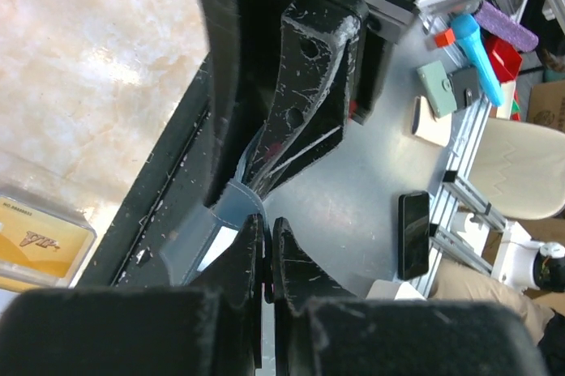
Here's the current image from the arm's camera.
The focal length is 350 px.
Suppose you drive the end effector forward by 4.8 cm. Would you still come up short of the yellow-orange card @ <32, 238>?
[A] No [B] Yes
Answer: B
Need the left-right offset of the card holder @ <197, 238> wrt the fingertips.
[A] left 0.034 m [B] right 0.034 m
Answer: A
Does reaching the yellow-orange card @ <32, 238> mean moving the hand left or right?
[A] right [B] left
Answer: B
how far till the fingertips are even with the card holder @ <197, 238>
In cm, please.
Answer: 0.7 cm.
